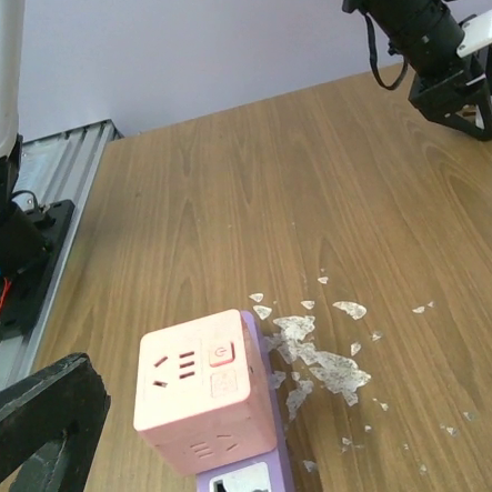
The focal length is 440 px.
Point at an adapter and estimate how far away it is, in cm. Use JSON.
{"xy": [203, 402], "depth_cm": 20.9}
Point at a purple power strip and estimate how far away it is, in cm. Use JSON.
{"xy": [277, 461], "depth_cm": 24.0}
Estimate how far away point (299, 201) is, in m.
0.457
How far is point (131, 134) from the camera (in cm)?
72.0
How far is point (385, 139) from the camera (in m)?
0.513
